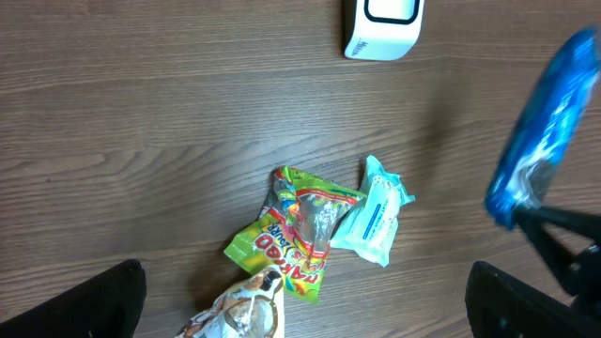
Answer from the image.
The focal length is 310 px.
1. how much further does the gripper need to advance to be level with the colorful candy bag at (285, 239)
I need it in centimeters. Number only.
22.2
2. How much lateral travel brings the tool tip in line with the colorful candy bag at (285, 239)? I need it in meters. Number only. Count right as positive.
-0.021
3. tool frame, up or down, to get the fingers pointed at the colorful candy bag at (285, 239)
down
